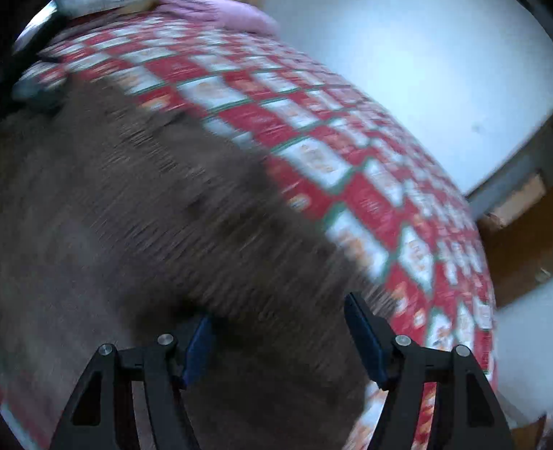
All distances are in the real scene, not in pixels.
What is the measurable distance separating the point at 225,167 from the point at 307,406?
18.3 centimetres

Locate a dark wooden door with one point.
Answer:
[528, 214]

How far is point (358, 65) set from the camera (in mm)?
1416

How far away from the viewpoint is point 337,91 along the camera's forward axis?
585 millimetres

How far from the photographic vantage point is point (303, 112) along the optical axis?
0.351 m

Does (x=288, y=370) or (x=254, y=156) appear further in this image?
(x=254, y=156)

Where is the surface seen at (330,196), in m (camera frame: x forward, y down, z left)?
(0.224, -0.029, -0.055)

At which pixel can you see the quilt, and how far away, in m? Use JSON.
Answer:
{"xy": [317, 158], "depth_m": 0.262}

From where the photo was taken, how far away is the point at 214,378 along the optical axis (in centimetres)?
9.1

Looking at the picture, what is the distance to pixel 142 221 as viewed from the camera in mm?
118

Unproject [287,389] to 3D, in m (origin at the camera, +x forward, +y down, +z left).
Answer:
(0.100, 0.092, -0.005)

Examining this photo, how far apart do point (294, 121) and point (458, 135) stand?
1.935 m

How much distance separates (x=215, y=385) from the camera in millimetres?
89

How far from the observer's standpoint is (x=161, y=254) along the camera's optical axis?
0.114 m

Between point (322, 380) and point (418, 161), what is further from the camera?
point (418, 161)

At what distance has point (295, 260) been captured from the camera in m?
0.146

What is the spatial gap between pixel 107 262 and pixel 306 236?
134 millimetres

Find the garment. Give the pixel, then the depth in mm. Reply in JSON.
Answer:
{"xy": [136, 205], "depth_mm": 122}

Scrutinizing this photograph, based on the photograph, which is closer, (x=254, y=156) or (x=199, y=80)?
(x=254, y=156)

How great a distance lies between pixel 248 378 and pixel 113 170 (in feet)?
0.537
